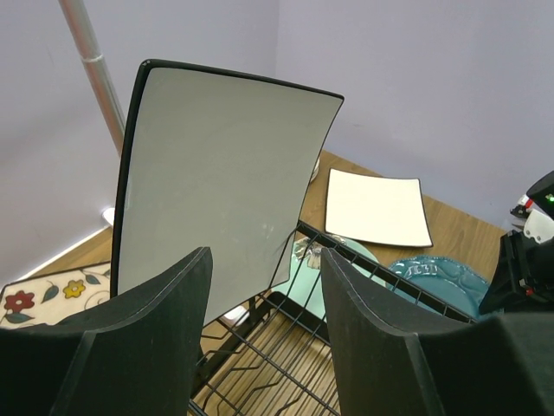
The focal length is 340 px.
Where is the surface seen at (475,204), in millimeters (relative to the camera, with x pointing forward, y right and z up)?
(813, 475, 20)

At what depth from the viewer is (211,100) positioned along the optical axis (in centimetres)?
19.3

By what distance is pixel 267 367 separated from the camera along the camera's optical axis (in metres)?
0.484

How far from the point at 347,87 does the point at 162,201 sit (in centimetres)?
74.0

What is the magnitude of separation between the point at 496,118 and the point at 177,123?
2.379ft

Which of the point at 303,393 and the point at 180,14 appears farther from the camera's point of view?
the point at 180,14

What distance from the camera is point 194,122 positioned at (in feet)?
0.621

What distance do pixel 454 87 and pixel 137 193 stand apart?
28.47 inches

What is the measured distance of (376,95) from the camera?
802 mm

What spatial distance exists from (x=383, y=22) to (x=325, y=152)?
12.81 inches

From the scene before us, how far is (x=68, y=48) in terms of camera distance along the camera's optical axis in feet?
1.617

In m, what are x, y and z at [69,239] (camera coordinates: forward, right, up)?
(0.640, -0.400, -0.052)

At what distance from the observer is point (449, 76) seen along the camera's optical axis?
692 mm

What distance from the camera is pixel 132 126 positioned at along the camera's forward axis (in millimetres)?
158

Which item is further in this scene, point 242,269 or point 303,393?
point 303,393

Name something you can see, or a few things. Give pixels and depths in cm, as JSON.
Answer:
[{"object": "black-rimmed plate", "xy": [217, 173], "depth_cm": 22.8}, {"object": "flower plate", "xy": [43, 299], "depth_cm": 54.7}]

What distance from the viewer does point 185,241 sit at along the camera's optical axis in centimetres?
23.1

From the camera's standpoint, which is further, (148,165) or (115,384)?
(148,165)
